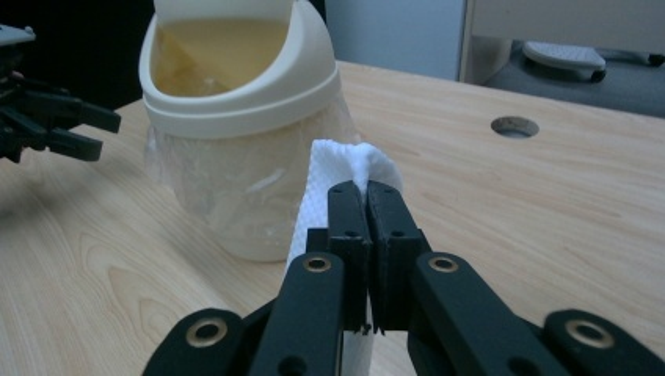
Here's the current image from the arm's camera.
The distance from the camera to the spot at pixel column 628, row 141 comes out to 34.1 cm.
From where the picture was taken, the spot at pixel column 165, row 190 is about 37.1 cm away.
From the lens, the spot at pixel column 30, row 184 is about 41.7 cm away.
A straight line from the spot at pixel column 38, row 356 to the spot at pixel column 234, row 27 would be 26.1 cm long.
